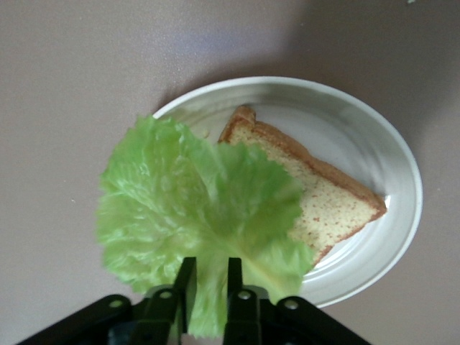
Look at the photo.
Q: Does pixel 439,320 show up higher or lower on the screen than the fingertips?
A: Lower
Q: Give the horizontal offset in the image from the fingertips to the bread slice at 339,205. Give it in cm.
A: Right 8.1cm
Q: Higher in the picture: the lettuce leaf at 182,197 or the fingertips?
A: The lettuce leaf at 182,197
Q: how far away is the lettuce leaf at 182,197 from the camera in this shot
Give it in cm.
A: 14.4cm
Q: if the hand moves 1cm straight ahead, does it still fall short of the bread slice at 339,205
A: Yes
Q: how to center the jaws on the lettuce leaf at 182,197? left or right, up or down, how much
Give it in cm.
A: Left 1.5cm; up 5.0cm
